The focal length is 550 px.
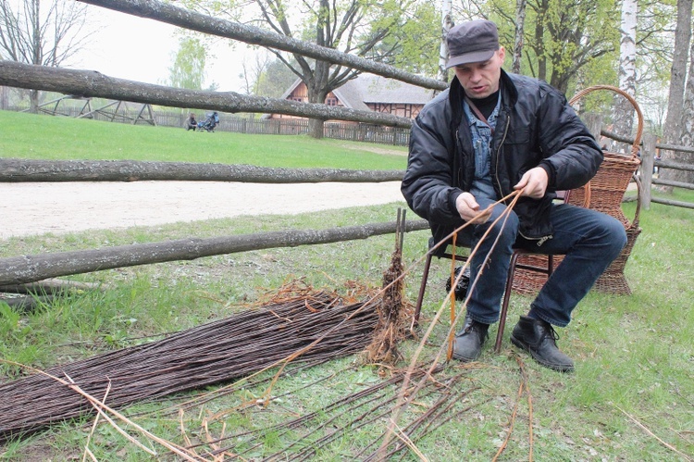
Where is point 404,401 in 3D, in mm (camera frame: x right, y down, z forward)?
(233, 686, 2219)

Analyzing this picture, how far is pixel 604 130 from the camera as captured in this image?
7531 millimetres

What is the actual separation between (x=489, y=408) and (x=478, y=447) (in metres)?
0.29

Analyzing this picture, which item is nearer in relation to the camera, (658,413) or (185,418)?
(185,418)

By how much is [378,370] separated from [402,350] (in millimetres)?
316

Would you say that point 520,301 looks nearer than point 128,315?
No

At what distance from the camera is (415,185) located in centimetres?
271

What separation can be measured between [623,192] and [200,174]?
3.01 m

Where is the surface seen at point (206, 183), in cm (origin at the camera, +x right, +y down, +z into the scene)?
(-222, -75, 873)

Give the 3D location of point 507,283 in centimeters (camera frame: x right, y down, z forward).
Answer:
(80, 26, 275)

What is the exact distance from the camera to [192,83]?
68.9 metres

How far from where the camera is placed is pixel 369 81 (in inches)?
1994

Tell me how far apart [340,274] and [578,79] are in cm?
2884

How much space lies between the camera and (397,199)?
938cm

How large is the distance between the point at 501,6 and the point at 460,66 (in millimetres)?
22966

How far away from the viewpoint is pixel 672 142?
541 inches

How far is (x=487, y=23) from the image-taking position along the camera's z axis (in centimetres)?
253

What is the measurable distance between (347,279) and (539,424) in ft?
6.46

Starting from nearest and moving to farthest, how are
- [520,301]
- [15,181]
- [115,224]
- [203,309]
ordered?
1. [15,181]
2. [203,309]
3. [520,301]
4. [115,224]

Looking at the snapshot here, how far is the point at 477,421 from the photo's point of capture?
84.3 inches

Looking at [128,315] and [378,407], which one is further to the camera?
[128,315]

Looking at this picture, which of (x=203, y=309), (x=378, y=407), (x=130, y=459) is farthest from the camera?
(x=203, y=309)

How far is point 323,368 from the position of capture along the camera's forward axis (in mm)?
2508
